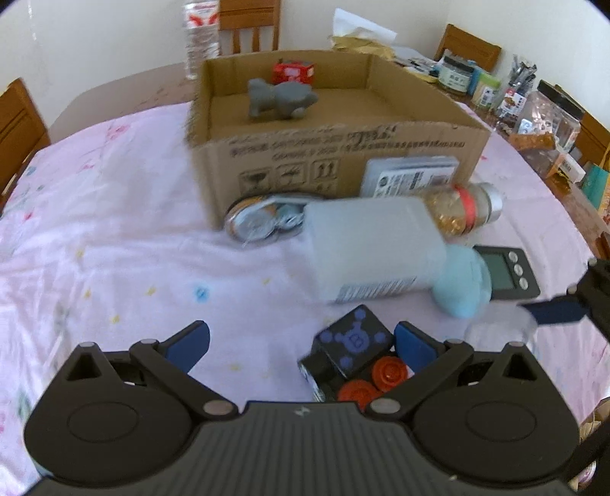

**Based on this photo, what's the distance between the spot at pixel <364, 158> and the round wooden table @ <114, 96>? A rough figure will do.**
510 millimeters or so.

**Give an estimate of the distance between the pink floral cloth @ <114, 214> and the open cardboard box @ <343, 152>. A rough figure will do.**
About 196 millimeters.

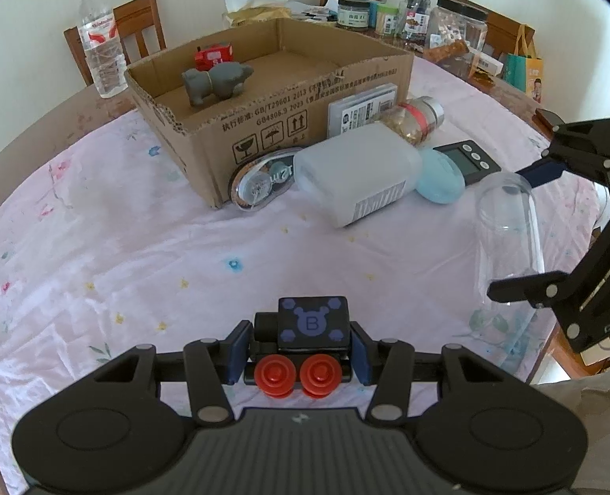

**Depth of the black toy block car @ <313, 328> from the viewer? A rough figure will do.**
Around 132 millimeters.

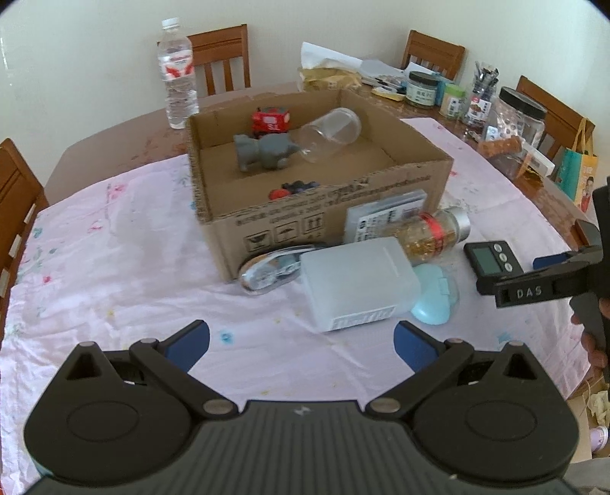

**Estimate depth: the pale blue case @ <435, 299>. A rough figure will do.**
About 215 millimeters from the camera.

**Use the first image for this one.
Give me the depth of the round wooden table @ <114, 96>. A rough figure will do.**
392 millimeters.

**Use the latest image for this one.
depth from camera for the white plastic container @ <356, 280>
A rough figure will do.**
The camera is 207 millimeters from the white plastic container @ <356, 280>.

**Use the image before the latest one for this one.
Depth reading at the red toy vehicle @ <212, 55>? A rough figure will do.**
Roughly 304 millimeters.

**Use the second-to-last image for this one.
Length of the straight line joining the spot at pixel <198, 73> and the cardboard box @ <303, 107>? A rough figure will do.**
Straight line: 146 millimeters.

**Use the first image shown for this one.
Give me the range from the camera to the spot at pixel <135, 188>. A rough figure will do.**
Depth: 228 millimeters.

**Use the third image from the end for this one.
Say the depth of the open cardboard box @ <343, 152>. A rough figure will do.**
The depth is 181 millimeters.

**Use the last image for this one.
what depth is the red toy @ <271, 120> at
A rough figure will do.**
Estimated at 355 millimeters.

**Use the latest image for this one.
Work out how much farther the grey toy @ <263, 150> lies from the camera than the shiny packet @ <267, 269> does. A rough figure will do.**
It's 79 millimeters deeper.

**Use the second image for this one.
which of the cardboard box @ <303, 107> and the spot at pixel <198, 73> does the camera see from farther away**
Farther: the spot at pixel <198, 73>

